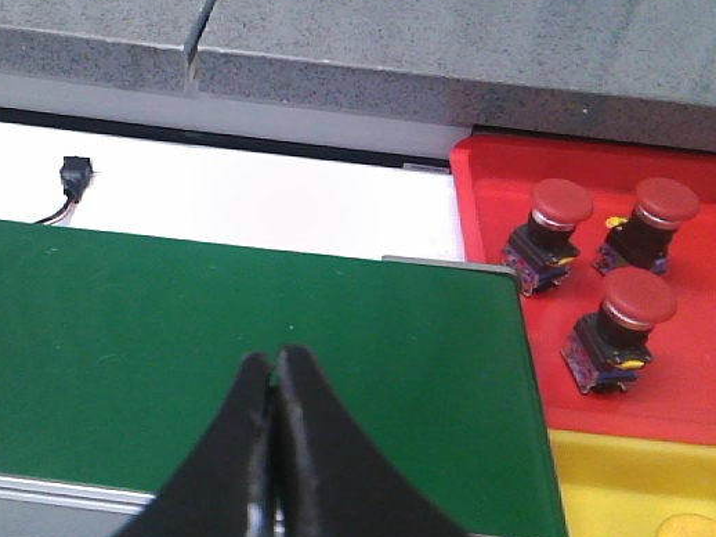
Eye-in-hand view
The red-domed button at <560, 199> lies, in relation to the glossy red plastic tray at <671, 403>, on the left side of it in the image.
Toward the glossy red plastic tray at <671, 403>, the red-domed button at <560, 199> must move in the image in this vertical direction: down.
